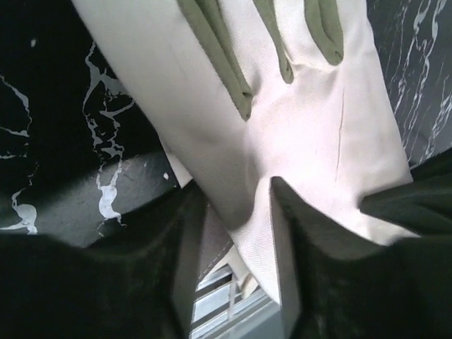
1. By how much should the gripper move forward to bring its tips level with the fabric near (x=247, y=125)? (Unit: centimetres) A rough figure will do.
Roughly 2 cm.
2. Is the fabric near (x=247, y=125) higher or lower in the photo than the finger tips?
Higher.
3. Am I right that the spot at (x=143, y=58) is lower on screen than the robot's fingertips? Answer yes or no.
No.
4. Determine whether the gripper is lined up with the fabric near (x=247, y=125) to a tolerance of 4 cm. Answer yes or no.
Yes
